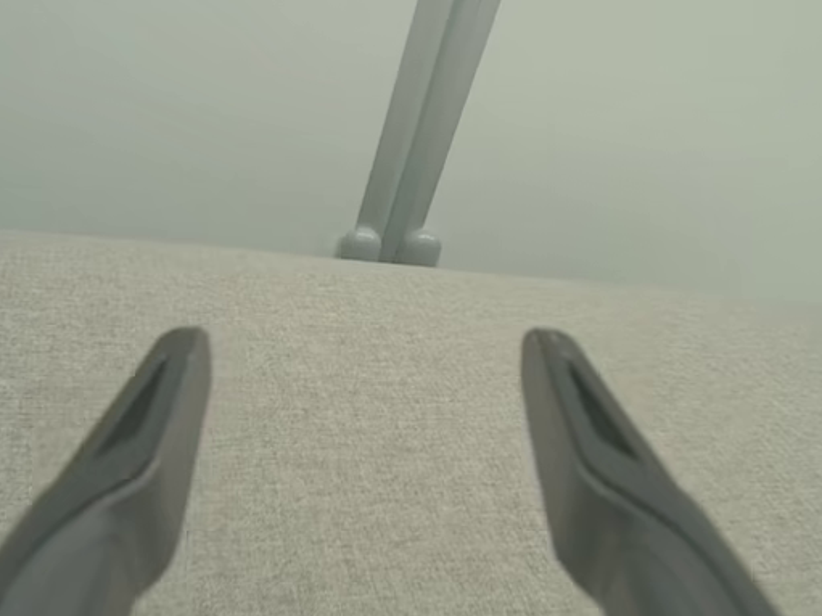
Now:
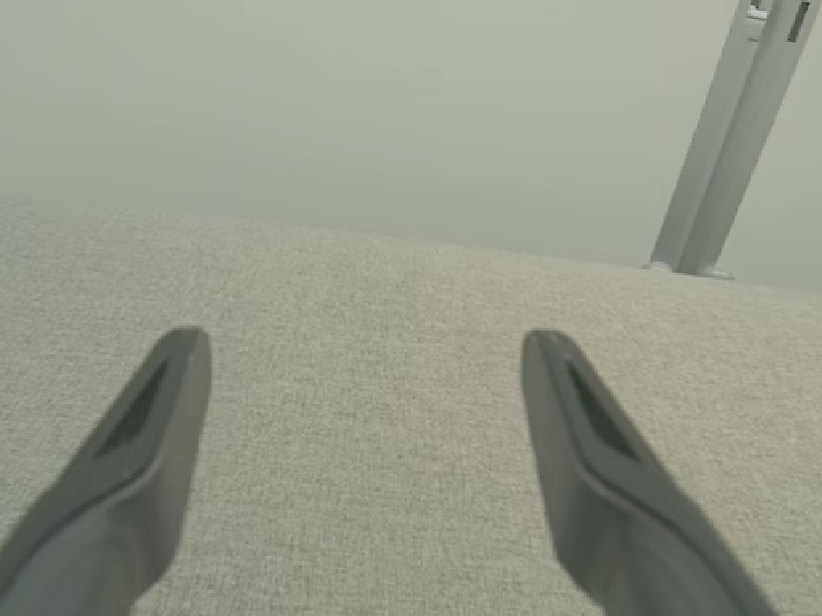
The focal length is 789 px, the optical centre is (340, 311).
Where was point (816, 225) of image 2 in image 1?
[517, 186]
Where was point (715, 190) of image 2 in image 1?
[418, 150]
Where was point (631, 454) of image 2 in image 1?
on the gripper
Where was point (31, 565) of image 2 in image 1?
on the gripper
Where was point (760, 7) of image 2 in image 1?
out of view
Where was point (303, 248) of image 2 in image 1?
out of view
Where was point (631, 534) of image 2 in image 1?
on the gripper
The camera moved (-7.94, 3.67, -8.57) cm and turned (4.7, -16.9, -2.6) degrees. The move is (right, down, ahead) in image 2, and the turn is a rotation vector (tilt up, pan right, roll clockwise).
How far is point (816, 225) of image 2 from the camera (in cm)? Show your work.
Same point in image 1: (517, 186)
Lens distortion: small
Corrected for the turn = (517, 186) rotated by (-4.7, 16.9, 2.6) degrees = (789, 256)
Disparity in y = 256 − 225 = 31 px
Pixels from centre = 256 − 311 = -55 px
Depth = (focal length × move down − pixels from centre × move ahead) ÷ disparity = (789 × 3.67 − (-55) × (-8.57)) ÷ 31 = (2895.63 − 471.35) ÷ 31 = 2424.28 ÷ 31 = 78.2 cm
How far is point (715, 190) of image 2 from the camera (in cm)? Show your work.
Same point in image 1: (418, 150)
Lens distortion: small
Corrected for the turn = (418, 150) rotated by (-4.7, 16.9, 2.6) degrees = (671, 216)
Disparity in x = 671 − 715 = -44 px
Pixels from centre = 671 − 340 = 331 px
Depth = (focal length × move right − pixels from centre × move ahead) ÷ disparity = (789 × (-7.94) − 331 × (-8.57)) ÷ (-44) = (-6264.66 − (-2836.67)) ÷ (-44) = -3427.99 ÷ (-44) = 77.9 cm
